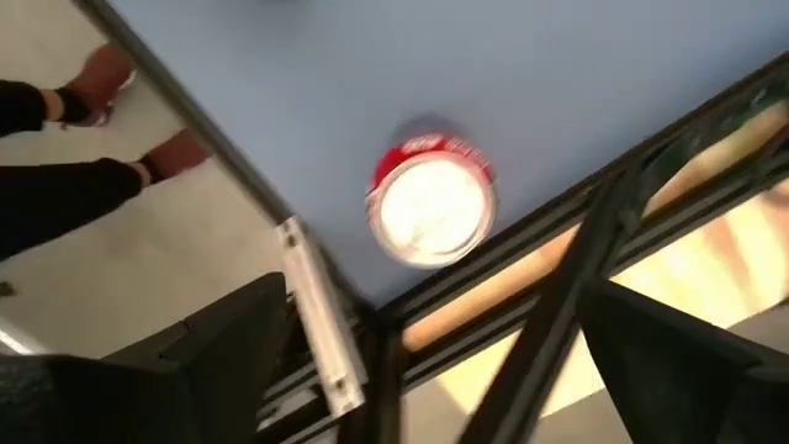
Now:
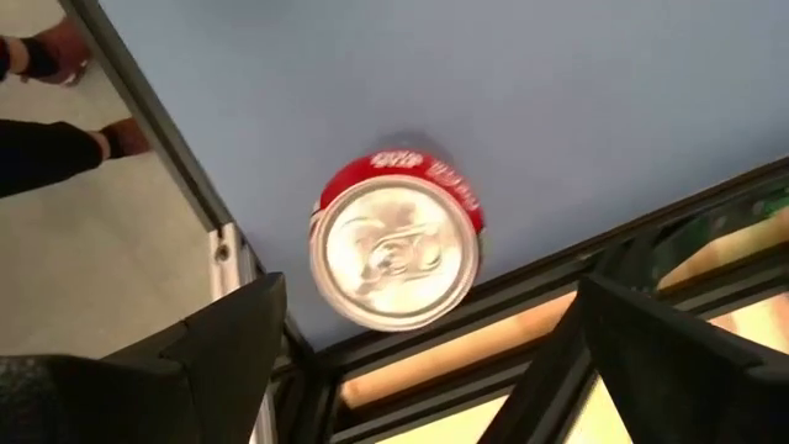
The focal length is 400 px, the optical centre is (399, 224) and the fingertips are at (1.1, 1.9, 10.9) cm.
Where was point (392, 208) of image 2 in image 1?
[425, 179]
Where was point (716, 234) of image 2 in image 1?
[694, 152]
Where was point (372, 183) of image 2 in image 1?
[408, 163]
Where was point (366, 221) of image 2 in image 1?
[409, 191]
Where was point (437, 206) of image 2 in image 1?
[457, 171]
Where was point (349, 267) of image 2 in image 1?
[401, 228]
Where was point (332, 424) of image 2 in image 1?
[401, 366]
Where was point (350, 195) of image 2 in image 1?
[394, 175]
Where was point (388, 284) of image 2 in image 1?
[431, 233]
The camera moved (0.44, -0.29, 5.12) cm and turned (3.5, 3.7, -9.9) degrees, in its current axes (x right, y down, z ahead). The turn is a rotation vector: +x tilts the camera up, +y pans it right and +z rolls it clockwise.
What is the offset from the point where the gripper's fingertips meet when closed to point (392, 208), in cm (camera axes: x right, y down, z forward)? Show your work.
Match in image 1: (425, 179)
Lens distortion: small
Without the rotation = (425, 179) rotated by (-3.5, -3.7, 9.9) degrees = (404, 206)
Shift in x = 404 - 392 = 12 px
Pixels from centre = 404 - 399 = 5 px
Depth = (focal length · move right - pixels from centre · move ahead) / shift = (400 · 0.44 - 5 · 5.12) / 12 = (176 - 25.6) / 12 = 150.4 / 12 = 12.5 cm
Right of the camera = (x - centre x) · depth / focal length = (392 - 399) · 12.5 / 400 = -0.2 cm
Down from the camera = (y - centre y) · depth / focal length = (208 - 224) · 12.5 / 400 = -0.5 cm
From the fingertips = (right, down, depth) - fingertips = (-0.2, -0.5, 12.5) - (1.1, 1.9, 10.9) = (-1.3, -2.4, 1.6) cm
Would closing now pinch that exact spot? no
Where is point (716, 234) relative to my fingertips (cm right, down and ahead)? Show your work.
Match in image 1: (694, 152)
Lens distortion: small
Without the rotation = (694, 152) rotated by (-3.5, -3.7, 9.9) degrees = (660, 226)
Shift in x = 660 - 716 = -56 px
Pixels from centre = 660 - 399 = 261 px
Depth = (focal length · move right - pixels from centre · move ahead) / shift = (400 · 0.44 - 261 · 5.12) / (-56) = (176 - 1336.32) / (-56) = -1160.32 / (-56) = 20.7 cm
Right of the camera ≈ 16.7 cm
Down from the camera ≈ 0.6 cm
From the fingertips = (right, down, depth) - fingertips = (16.7, 0.6, 20.7) - (1.1, 1.9, 10.9) = (15.6, -1.3, 9.8) cm
Would closing now pinch that exact spot? no
